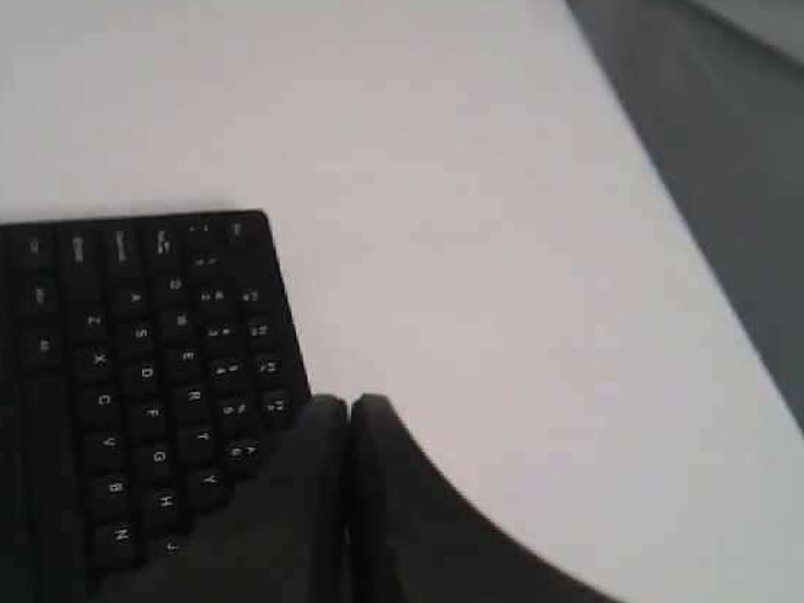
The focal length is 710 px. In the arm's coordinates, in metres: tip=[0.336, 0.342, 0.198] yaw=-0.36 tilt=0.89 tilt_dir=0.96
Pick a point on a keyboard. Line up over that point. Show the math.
Keyboard: pixel (124, 385)
Spot straight below the gripper: (177, 598)
Gap right in the image ≈ -0.036 m
Gap up in the image ≈ 0.082 m
Image right, in the arm's axes = (cos(yaw), sin(yaw)) = (cos(-0.36), sin(-0.36)) = (0.936, -0.352)
Image up, in the arm's axes = (-sin(yaw), cos(yaw)) = (0.352, 0.936)
Move = gap right · image right + gap up · image up = -0.036 · (0.936, -0.352) + 0.082 · (0.352, 0.936) = (-0.005, 0.089) m
Target = tip + move = (0.336, 0.342) + (-0.005, 0.089) = (0.331, 0.431) m
Length of the move = √((-0.005)² + 0.089²) = 0.089 m
Lined up before the move (within 0.02 m)? 0.089 ≥ 0.02, so no
